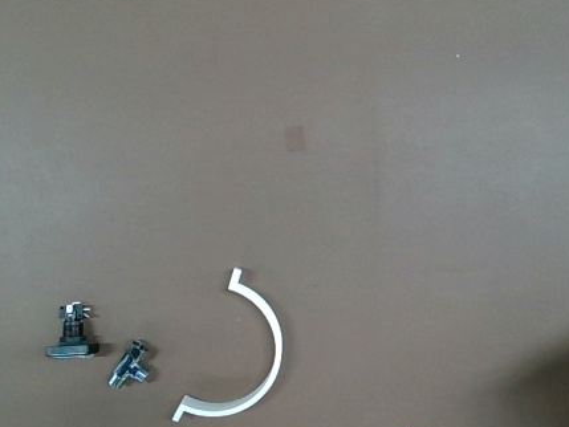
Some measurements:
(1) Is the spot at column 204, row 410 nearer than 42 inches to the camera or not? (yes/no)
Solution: yes
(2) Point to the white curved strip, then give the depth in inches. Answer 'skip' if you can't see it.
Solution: column 279, row 349, 23.3 inches
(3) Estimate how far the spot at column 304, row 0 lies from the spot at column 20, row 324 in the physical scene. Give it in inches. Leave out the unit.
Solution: 20.0
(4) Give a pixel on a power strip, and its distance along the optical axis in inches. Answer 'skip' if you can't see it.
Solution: skip
